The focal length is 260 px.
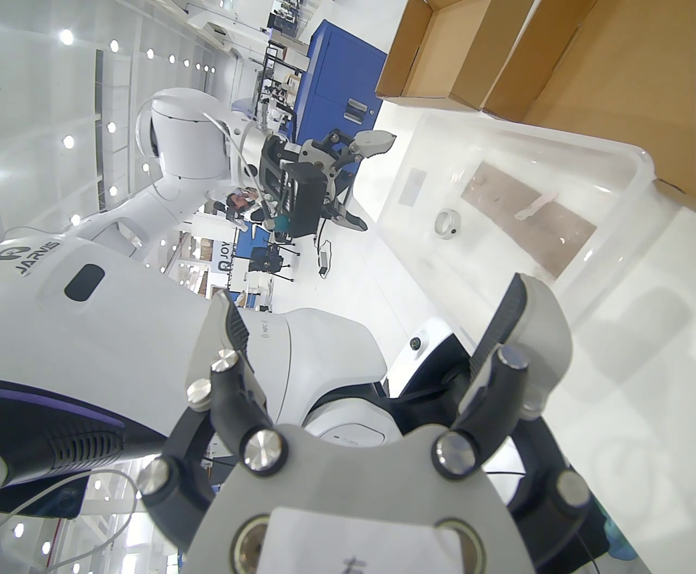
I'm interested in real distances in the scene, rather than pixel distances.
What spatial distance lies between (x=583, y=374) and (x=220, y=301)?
0.31m

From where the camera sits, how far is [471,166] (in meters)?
0.40

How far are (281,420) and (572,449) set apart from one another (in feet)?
1.15

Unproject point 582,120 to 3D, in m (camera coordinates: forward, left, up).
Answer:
(0.267, -0.241, 0.165)

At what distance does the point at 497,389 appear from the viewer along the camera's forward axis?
2.73 inches

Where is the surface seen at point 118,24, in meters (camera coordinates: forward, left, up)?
(3.446, 3.741, 3.884)

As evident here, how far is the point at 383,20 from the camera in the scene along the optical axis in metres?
2.43

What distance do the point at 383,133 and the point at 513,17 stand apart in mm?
271

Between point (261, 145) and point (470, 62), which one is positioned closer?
point (261, 145)

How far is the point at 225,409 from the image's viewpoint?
0.07 metres

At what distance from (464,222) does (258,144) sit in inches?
11.93

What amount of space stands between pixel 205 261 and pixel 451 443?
5133mm

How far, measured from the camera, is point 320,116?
1279mm

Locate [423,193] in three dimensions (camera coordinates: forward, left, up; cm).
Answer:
(43.4, -11.3, 13.4)

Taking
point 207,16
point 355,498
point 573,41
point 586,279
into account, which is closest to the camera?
point 355,498

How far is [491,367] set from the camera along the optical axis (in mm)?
75

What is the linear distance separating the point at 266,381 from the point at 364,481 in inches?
14.34

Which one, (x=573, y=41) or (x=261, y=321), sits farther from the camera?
(x=261, y=321)

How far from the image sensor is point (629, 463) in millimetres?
196

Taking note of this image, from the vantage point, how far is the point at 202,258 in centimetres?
459.3

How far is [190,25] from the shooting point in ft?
16.11

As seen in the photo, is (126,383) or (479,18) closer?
(126,383)

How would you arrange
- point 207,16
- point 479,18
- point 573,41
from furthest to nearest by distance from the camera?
point 207,16
point 479,18
point 573,41
